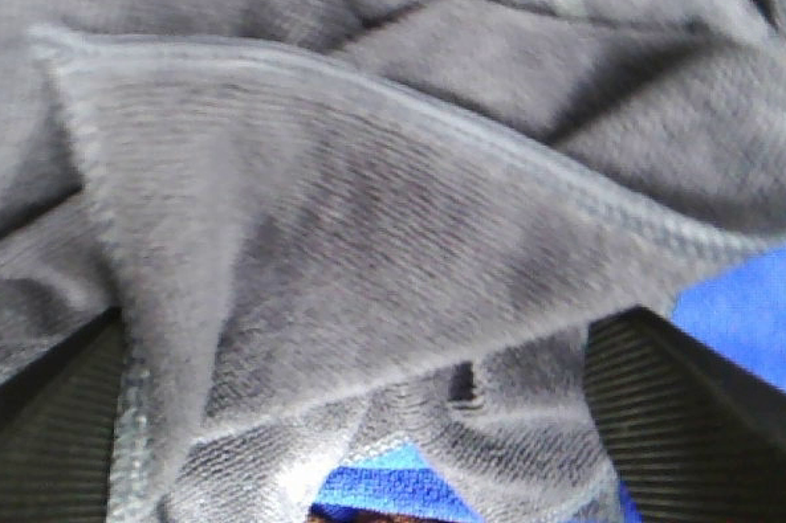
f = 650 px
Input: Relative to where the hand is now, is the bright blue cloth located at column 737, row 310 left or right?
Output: right
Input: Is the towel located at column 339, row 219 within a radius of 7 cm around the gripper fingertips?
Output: yes
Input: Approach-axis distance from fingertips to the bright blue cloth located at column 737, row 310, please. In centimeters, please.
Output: 2.5 cm
